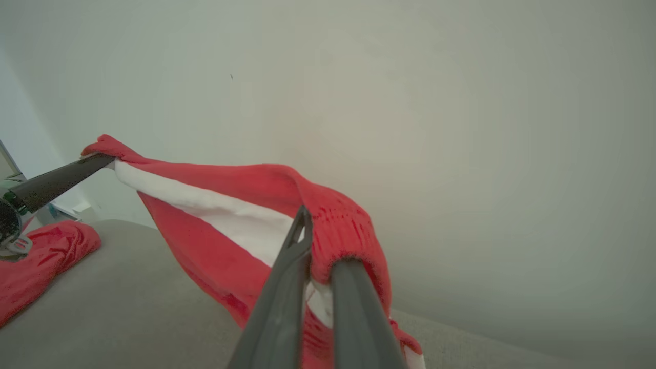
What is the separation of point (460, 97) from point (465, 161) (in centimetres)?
7.6

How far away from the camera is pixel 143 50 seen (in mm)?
493

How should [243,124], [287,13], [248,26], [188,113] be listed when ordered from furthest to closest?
1. [188,113]
2. [243,124]
3. [248,26]
4. [287,13]

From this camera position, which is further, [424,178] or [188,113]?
[188,113]

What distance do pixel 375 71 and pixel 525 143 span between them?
193 mm

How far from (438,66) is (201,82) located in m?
0.405

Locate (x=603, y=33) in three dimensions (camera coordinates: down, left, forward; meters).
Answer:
(-0.157, -0.251, 0.211)

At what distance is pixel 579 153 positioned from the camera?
256 millimetres

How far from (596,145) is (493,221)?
5.07 inches

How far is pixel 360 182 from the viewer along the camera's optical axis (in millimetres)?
391

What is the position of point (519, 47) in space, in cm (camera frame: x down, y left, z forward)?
(-15.8, -19.2, 24.5)

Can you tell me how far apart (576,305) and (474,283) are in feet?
0.404

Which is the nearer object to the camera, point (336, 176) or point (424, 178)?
point (424, 178)

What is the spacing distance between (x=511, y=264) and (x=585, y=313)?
11.3 centimetres

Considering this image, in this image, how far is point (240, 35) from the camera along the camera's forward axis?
1.249 feet

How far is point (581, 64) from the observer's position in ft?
0.748

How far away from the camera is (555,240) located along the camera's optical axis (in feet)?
0.983

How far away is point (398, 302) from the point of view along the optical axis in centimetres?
45.8

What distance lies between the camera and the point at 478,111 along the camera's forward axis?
0.928 ft

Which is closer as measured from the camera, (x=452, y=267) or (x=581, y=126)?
(x=581, y=126)

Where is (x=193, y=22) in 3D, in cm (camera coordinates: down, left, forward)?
(-30.6, 22.9, 41.1)

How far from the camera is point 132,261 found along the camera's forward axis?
43.6cm

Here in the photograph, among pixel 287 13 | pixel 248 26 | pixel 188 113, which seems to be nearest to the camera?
pixel 287 13
